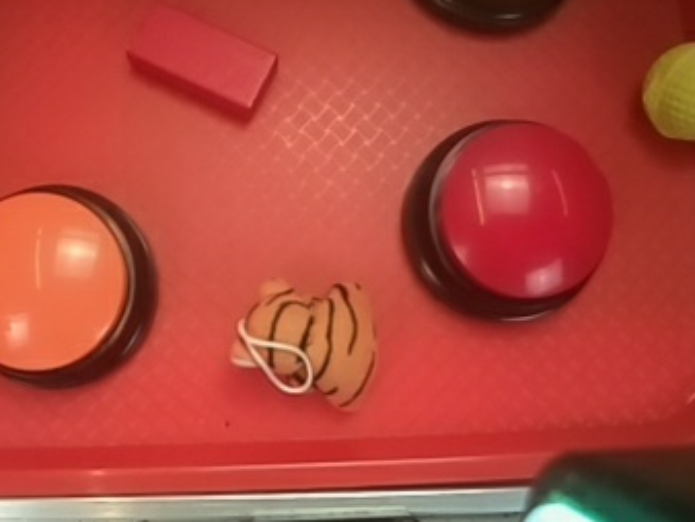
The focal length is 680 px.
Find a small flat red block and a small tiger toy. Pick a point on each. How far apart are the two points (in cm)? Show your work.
Small flat red block: pixel (202, 56), depth ≈ 29.0 cm
Small tiger toy: pixel (307, 340), depth ≈ 26.5 cm
Difference across the image ≈ 12.9 cm
Depth difference = 29.0 - 26.5 = 2.5 cm
Straight-line distance = √(difference across the image² + depth difference²) = √(12.9² + 2.5²) = 13.1 cm
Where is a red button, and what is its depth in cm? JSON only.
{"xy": [508, 218], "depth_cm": 26.7}
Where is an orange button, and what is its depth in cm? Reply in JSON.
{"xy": [46, 284], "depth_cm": 26.5}
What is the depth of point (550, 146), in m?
0.270
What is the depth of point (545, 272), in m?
0.269
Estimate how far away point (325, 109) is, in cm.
30.0
